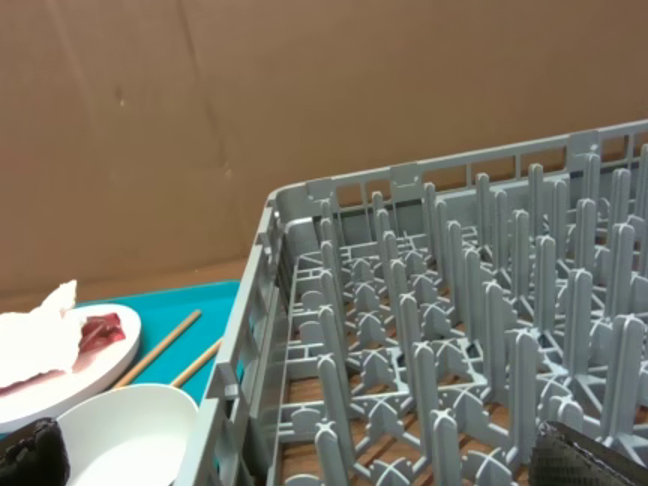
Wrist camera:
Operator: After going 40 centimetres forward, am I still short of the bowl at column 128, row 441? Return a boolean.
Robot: false
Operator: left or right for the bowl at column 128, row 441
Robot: The answer is left.
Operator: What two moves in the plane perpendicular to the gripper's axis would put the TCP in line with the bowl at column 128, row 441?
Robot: Move the gripper 12.4 centimetres to the left and 19.2 centimetres down.
